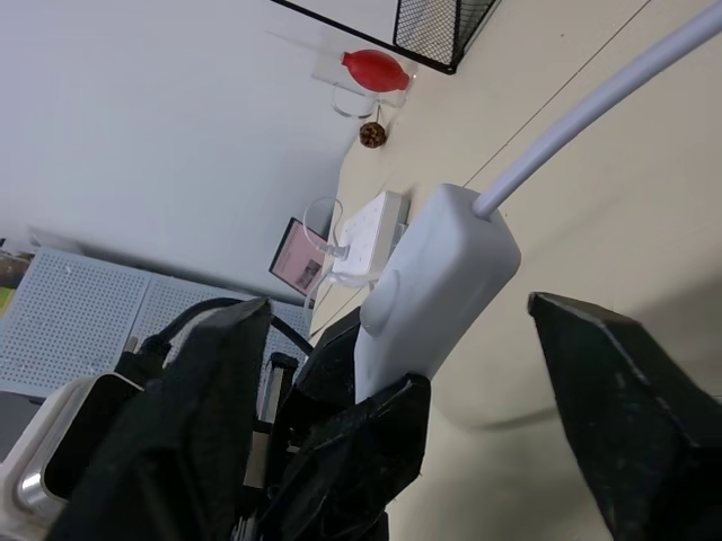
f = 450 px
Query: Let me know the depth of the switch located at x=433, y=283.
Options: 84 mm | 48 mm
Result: 84 mm
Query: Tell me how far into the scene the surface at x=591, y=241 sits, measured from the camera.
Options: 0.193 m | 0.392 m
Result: 0.193 m
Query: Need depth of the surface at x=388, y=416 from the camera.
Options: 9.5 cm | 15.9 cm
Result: 9.5 cm
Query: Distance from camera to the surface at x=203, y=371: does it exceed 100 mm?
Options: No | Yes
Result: No
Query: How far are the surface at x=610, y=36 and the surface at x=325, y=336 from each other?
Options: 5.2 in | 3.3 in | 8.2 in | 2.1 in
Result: 8.2 in
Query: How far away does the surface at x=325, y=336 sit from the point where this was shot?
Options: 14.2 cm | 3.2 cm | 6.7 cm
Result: 14.2 cm
